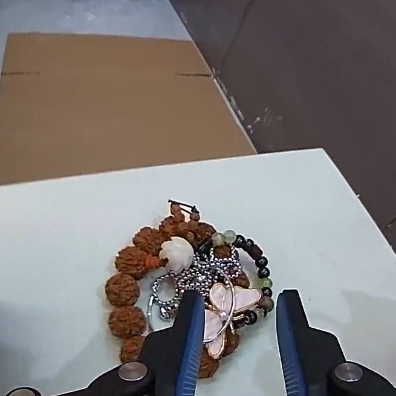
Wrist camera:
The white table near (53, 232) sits 208 mm from the camera.
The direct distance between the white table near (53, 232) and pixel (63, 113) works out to 763 mm.
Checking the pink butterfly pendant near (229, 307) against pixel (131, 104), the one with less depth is the pink butterfly pendant near (229, 307).
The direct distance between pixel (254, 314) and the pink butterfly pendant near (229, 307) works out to 19 mm.
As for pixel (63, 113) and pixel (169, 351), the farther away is pixel (63, 113).
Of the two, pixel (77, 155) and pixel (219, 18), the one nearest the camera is pixel (77, 155).
